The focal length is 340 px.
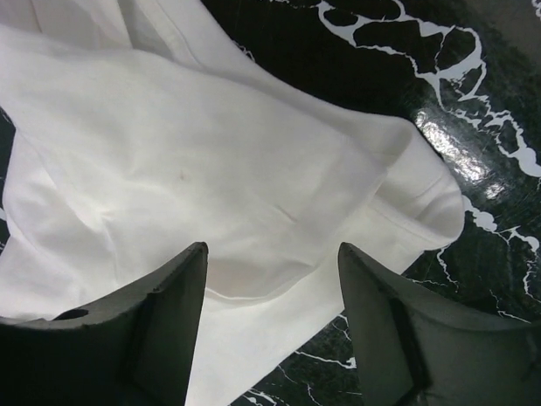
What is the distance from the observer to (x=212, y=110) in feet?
0.58

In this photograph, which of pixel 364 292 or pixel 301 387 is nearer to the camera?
pixel 364 292

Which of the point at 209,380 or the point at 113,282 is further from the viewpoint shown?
the point at 209,380

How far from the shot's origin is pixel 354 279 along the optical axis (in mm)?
119

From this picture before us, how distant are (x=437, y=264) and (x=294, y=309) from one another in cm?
9.3

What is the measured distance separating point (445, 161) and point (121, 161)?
6.81 inches

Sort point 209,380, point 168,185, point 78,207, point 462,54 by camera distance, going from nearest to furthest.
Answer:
point 462,54 < point 168,185 < point 78,207 < point 209,380

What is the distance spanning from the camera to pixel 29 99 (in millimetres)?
173

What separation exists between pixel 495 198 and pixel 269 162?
114 mm

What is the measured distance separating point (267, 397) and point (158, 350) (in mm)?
234

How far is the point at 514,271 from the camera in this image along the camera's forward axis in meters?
0.18

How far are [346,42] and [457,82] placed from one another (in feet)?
0.17

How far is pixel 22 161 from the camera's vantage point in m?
0.22

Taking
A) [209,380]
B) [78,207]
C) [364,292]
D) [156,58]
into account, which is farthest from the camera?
[209,380]

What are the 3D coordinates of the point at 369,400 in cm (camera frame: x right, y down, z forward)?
(3.0, 6.0, 10.2)

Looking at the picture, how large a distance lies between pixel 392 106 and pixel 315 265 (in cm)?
9.2

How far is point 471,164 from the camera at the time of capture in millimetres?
161

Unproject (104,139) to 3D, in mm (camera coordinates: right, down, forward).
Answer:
(-91, -35, 189)

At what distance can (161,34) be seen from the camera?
16.8cm

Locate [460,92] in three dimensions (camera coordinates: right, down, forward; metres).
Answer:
(0.084, -0.049, 0.149)

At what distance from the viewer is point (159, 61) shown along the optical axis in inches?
6.75

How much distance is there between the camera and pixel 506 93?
5.71 inches

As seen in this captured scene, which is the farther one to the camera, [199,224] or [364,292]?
[199,224]
